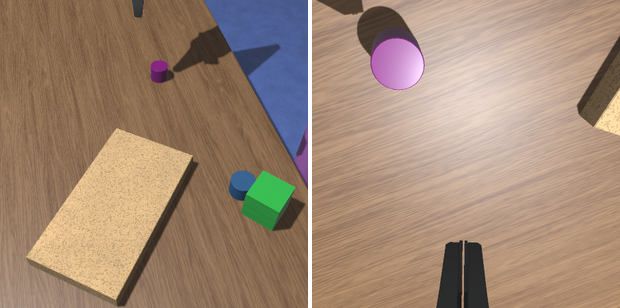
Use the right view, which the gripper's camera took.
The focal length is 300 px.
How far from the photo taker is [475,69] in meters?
0.214

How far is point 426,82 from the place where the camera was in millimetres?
211

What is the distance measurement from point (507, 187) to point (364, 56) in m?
0.170

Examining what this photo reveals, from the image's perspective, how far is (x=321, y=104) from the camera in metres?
0.203

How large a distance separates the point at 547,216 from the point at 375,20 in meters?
0.250

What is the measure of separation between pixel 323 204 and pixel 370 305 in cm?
16.1

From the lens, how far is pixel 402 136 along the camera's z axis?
23.1 cm

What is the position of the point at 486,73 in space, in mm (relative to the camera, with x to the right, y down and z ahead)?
(15, -58, 218)

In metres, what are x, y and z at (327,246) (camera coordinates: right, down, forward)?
(-0.129, 0.086, 0.276)

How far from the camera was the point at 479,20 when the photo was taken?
0.646ft

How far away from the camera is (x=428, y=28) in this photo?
19.2cm

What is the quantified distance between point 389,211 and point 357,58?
0.138 m

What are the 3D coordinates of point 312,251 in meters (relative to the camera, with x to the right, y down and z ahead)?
(-0.143, 0.091, 0.276)

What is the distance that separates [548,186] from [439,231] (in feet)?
0.384

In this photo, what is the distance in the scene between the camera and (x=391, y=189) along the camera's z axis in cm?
25.6

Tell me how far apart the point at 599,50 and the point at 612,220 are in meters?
0.212

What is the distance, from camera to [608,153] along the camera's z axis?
0.291 meters

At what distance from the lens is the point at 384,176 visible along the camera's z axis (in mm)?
247
